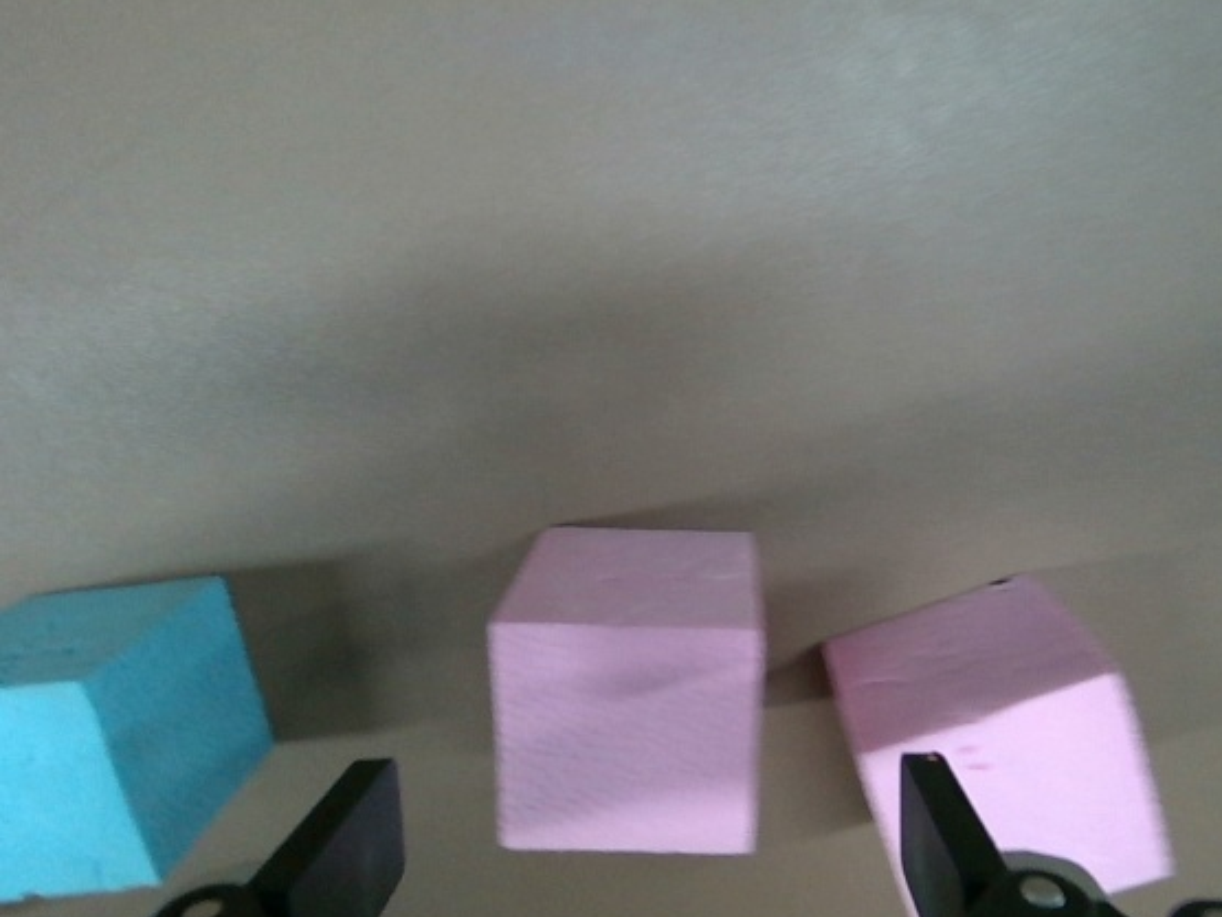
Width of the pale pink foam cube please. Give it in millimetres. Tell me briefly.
Close to 61 millimetres.
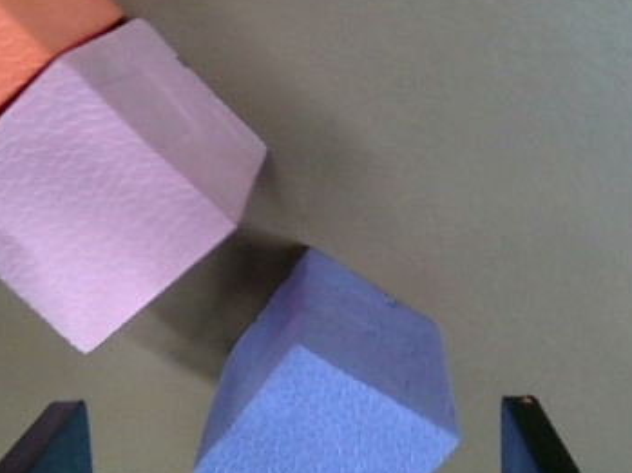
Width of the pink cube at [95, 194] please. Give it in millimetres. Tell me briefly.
Close to 81 millimetres.
